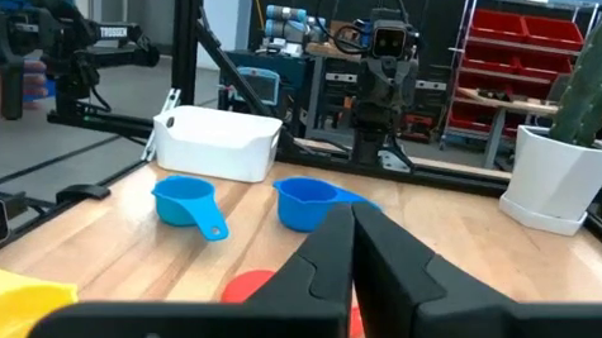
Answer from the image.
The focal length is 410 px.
Say the depth of point (157, 272).
A: 0.86 metres
B: 0.40 metres
Answer:
B
What distance separates point (513, 44) from the camera?
A: 5.65 metres
B: 3.57 metres
C: 14.12 metres
D: 8.93 metres
Answer:
B
Range to point (511, 80)?
A: 2.52 metres
B: 3.64 metres
Answer:
B
What distance separates point (515, 252) from the camera?
A: 0.79 metres
B: 0.53 metres
Answer:
B
Could you estimate how far point (508, 104) is from the camera?
A: 2.92 metres
B: 4.93 metres
C: 1.72 metres
D: 1.02 metres
Answer:
A
Find the distance between point (43, 171) and the camera.
A: 1.75 metres
B: 2.74 metres
Answer:
B
Depth of point (166, 198) from the viewer?
A: 0.13 metres
B: 0.25 metres
C: 0.47 metres
Answer:
C
